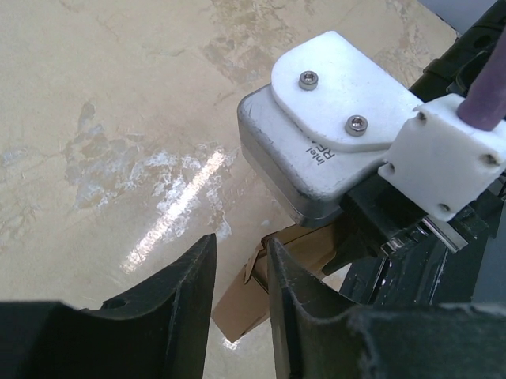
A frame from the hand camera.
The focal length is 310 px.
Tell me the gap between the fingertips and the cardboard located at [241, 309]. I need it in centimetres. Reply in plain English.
About 6.2 cm from the cardboard.
